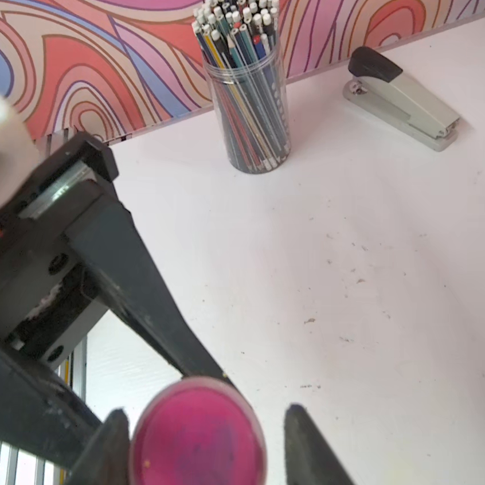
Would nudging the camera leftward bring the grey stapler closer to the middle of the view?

no

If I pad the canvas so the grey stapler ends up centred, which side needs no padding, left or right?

left

